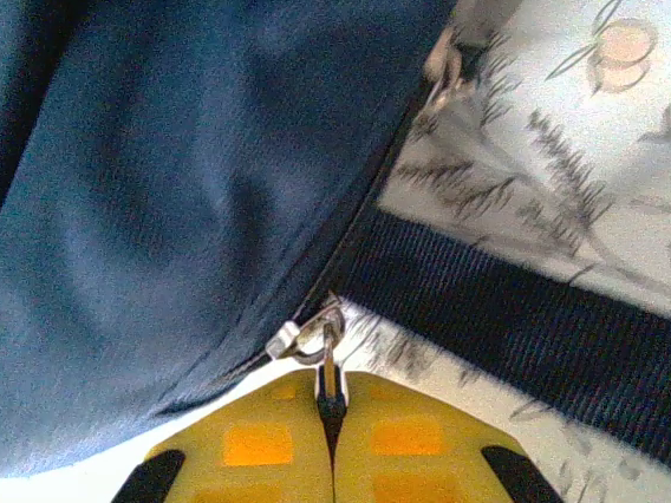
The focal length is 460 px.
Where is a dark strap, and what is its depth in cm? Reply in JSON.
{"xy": [616, 366], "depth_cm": 8.5}
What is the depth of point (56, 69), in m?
0.102
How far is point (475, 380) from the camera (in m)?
0.097
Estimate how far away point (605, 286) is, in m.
0.087
